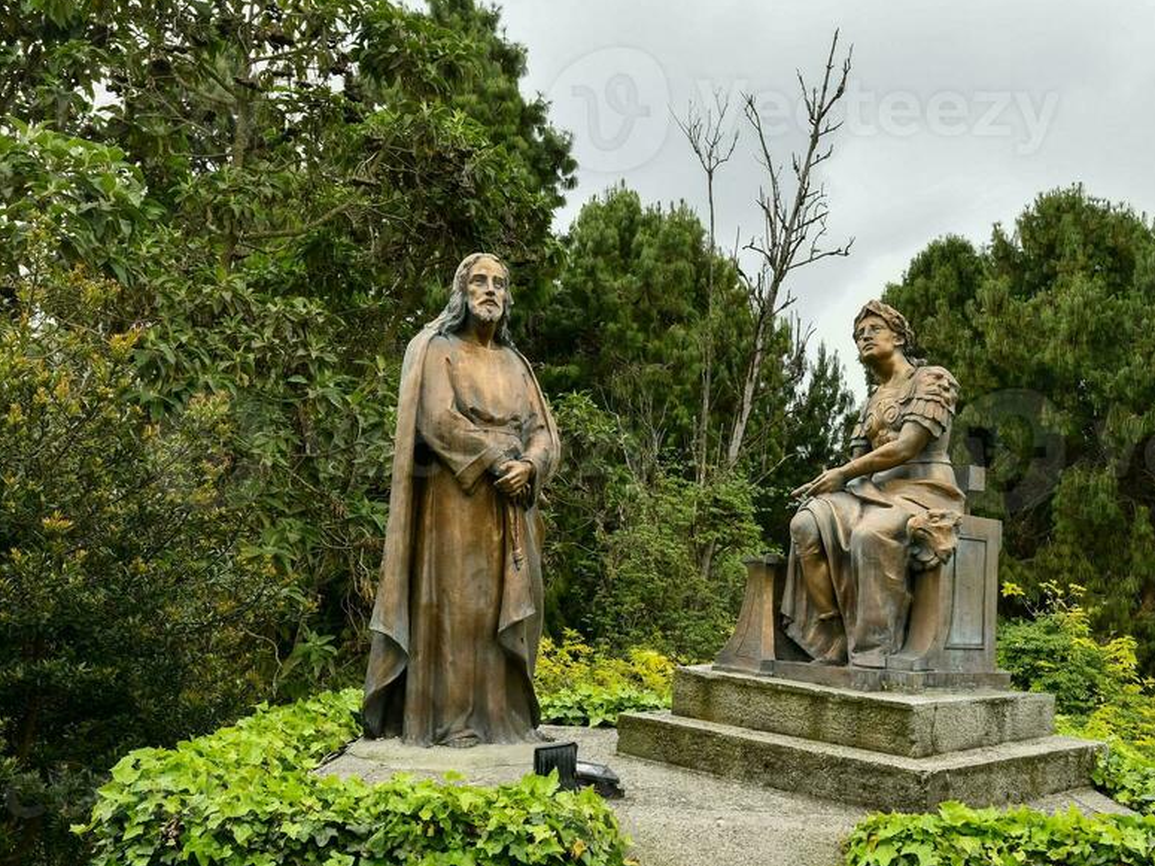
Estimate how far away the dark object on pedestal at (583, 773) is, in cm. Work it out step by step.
Edge pixels: (532, 762), (621, 782)
Physical size ~ 37.3 cm
Size in the image = sqrt((621 - 532)**2 + (782 - 762)**2) = 91 px
Focal length ~ 1060 px
Depth = focal length * physical size / size in the image = 1060 * 37.3 / 91 = 434.5 cm
